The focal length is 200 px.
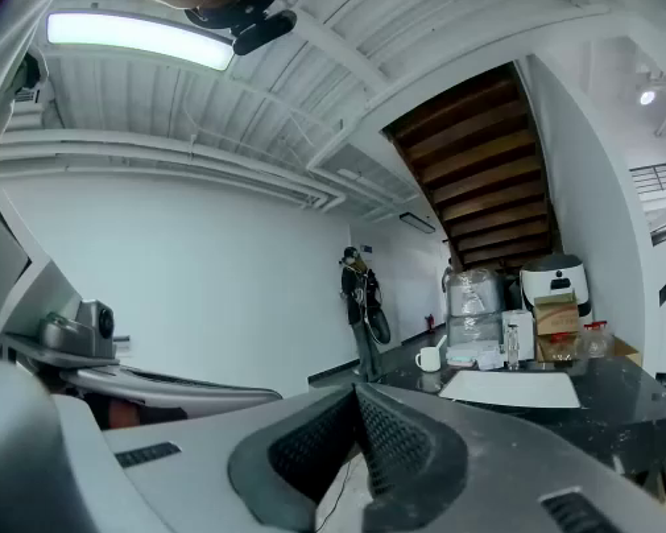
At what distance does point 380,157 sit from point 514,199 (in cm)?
152.8

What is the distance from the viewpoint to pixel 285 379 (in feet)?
6.745

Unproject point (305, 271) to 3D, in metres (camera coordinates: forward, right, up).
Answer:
(2.497, -0.349, -0.056)

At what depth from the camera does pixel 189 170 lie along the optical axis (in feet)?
5.806

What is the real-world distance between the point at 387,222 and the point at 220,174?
287.1cm

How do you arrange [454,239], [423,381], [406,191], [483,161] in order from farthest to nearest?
[406,191] → [454,239] → [483,161] → [423,381]

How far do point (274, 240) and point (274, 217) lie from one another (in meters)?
0.305

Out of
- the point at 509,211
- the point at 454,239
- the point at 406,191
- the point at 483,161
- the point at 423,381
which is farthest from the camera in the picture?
the point at 406,191

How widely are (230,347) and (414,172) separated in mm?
2614

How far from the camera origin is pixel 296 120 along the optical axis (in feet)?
5.579

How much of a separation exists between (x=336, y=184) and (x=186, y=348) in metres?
2.522

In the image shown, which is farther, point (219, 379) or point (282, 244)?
point (282, 244)

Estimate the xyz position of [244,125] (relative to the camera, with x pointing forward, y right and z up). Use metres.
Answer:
(1.676, -0.874, 1.361)

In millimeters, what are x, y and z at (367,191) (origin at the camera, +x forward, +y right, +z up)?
(2565, 444, 1003)

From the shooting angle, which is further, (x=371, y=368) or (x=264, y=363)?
(x=371, y=368)

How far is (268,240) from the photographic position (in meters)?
2.281

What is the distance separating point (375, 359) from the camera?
89.77 inches

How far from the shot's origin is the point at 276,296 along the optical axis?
221.4 cm

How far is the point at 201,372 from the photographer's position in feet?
5.176

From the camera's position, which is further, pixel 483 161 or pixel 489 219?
pixel 489 219

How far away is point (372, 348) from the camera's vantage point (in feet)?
7.586

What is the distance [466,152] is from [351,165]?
1.345m

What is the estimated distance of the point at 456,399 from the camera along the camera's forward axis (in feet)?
1.544
